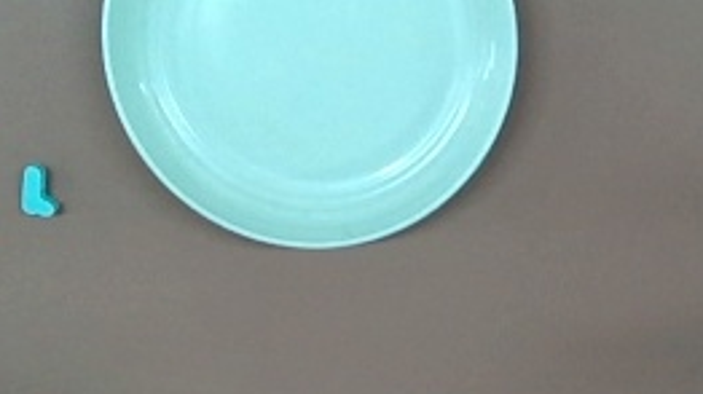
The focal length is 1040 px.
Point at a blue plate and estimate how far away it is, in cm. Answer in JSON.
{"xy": [309, 9], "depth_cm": 51.4}
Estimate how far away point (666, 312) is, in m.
0.562
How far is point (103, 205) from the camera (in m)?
0.544
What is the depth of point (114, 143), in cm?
53.5
